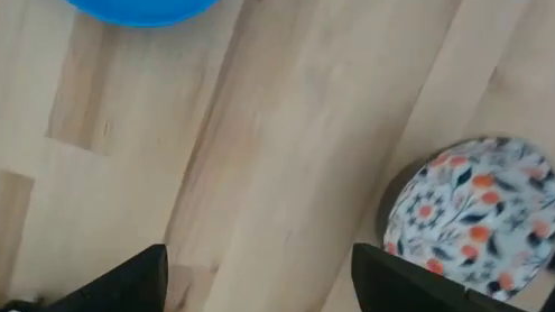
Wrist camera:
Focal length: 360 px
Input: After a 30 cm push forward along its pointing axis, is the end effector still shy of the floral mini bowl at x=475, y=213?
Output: No
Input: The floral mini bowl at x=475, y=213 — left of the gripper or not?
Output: No
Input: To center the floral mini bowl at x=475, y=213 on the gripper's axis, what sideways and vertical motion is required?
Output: 17.0 cm right, 4.5 cm down
